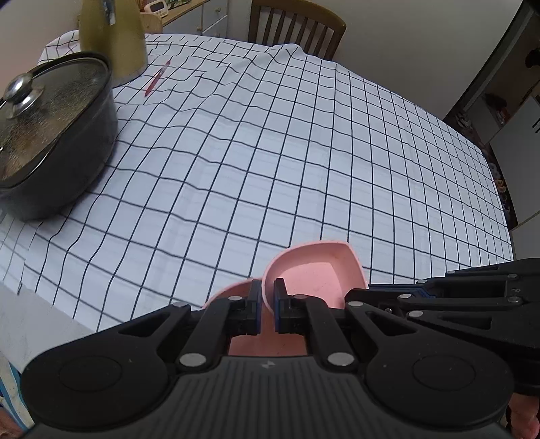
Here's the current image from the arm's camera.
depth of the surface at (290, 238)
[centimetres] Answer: 31.5 centimetres.
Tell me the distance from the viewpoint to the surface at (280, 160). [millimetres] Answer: 367 millimetres.
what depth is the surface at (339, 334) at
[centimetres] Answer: 7.3 centimetres.
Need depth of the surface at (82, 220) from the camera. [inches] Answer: 10.8 inches.
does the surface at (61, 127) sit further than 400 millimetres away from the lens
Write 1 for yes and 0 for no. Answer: 0
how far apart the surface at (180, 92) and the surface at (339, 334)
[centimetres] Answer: 46.6 centimetres.
